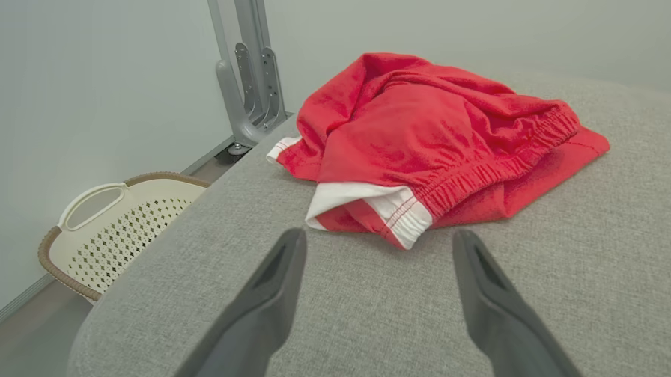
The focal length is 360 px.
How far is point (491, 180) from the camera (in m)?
0.216
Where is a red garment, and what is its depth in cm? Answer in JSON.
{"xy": [429, 149], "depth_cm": 21.0}
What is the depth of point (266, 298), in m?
0.079
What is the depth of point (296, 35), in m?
0.787
